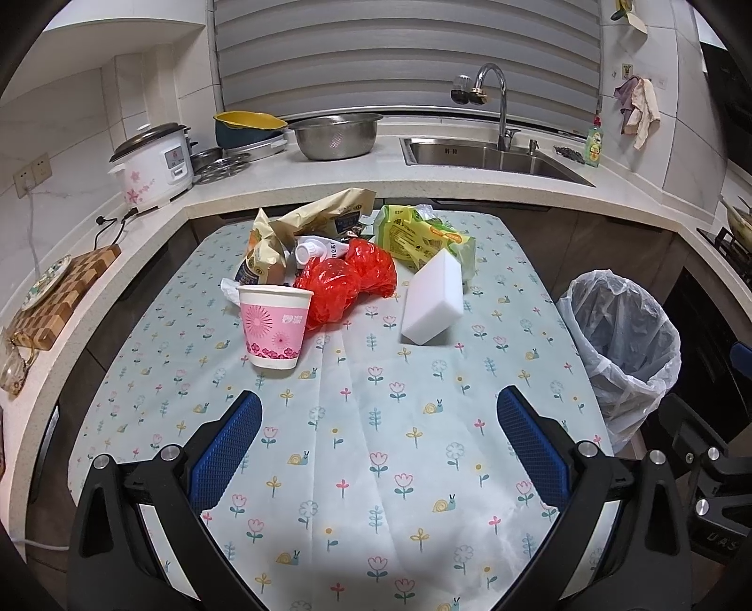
In a top-to-bottom list of what's in the photo, would the white foam block at (x=434, y=293) be placed ahead of the dish soap bottle at (x=593, y=145)?
no
A scan reads the image's pixels row by row starting from the top. Which does it reach first, the rice cooker or the white foam block at (x=434, y=293)?
the rice cooker
If the white foam block at (x=434, y=293) is ranked as more distant from the camera than the dish soap bottle at (x=593, y=145), is that ranking correct or wrong?
wrong
For someone standing behind the camera and facing the same way, is the dish soap bottle at (x=593, y=145) to their left or right of the white foam block at (x=434, y=293)?
right
Suppose the white foam block at (x=434, y=293) and the dish soap bottle at (x=593, y=145) traded spots. Would the white foam block at (x=434, y=293) then be nearer the camera than the dish soap bottle at (x=593, y=145)?
no
If you counted objects on each side of the photo's vertical midline, which side's count, left or right, would include the rice cooker?
left
